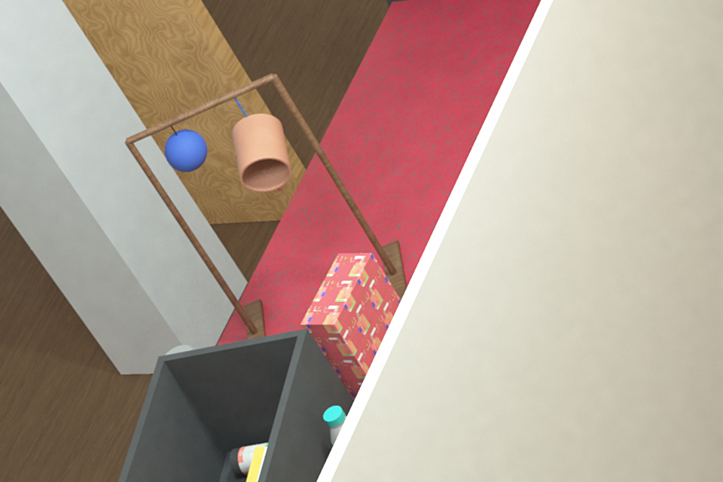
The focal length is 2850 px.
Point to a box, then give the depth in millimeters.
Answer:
(352, 316), 4334 millimeters

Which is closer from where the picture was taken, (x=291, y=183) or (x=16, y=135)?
(x=16, y=135)

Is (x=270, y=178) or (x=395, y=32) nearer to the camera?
(x=270, y=178)

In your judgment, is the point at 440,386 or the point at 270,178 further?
the point at 270,178

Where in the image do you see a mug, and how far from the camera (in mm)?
[261,153], 4358 mm

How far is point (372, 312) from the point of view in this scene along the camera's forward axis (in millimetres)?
4377

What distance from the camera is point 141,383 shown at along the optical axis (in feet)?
19.346

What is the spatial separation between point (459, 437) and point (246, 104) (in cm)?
190.7

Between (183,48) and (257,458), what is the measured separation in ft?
5.535

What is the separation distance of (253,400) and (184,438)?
0.396 feet

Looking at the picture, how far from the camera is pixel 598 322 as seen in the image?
173.31 inches

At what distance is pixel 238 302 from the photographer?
463.5 centimetres

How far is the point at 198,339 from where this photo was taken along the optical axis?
5826mm

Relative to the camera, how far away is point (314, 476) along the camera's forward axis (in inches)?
166.04

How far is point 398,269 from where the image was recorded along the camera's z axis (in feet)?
15.202

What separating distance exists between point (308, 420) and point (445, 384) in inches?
11.67

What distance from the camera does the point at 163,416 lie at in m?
4.347

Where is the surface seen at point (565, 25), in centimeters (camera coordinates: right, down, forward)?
(31.1, -32.8, 435.3)

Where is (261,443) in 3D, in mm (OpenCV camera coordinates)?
(-156, 317, 4476)
